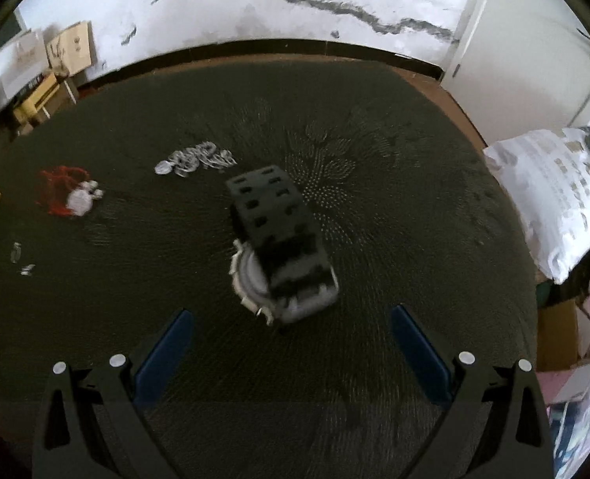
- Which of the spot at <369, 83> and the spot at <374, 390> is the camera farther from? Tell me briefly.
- The spot at <369, 83>, I'd say.
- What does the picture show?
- A gripper is over a dark, flower-patterned table holding a black and silver object with holes in its band, a silver chain and a red string with pale pieces.
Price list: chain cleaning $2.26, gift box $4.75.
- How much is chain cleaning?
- It is $2.26.
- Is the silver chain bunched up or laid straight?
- The silver chain is bunched up.
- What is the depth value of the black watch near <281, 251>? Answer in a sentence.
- The depth is 7.5 centimetres.
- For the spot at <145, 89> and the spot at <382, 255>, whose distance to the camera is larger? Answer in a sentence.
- The spot at <145, 89> is the farther one.
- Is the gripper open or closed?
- The gripper is open.
